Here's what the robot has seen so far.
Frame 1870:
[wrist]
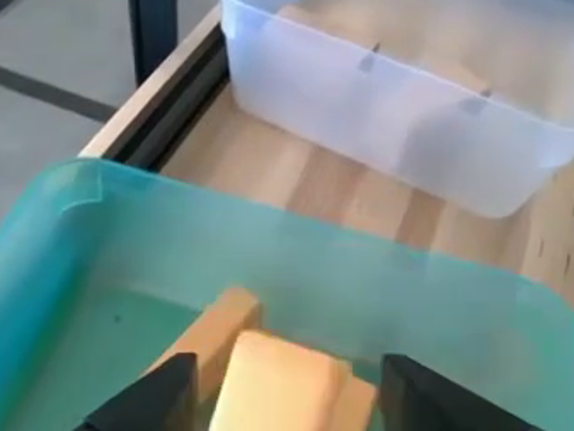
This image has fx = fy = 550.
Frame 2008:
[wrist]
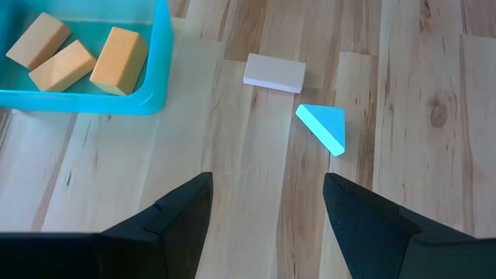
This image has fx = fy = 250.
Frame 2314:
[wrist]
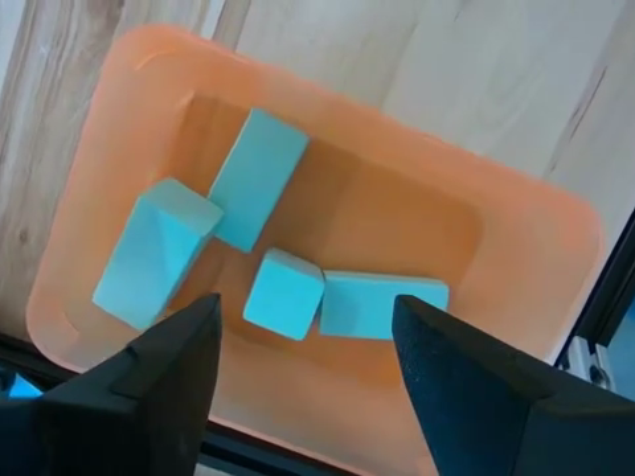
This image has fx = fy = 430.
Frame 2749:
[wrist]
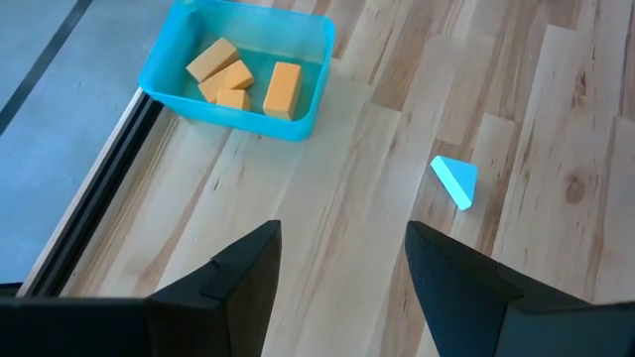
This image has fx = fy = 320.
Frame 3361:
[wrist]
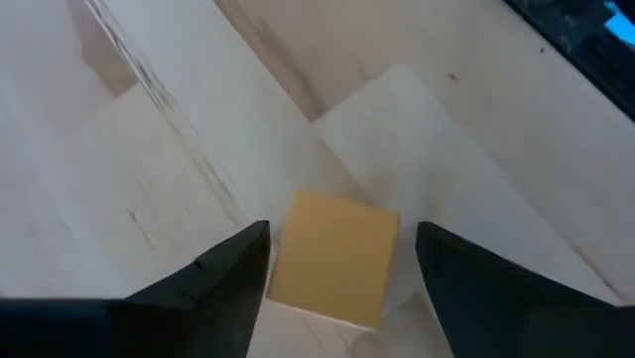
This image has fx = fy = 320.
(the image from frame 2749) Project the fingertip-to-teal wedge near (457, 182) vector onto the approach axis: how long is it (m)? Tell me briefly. 0.202m in the pointing direction.
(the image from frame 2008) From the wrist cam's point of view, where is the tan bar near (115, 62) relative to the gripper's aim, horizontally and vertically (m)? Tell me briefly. You'd go 0.141m left and 0.045m up.
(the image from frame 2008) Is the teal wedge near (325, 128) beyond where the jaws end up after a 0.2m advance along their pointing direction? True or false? false
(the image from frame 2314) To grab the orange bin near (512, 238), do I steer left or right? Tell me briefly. Right, no doubt.
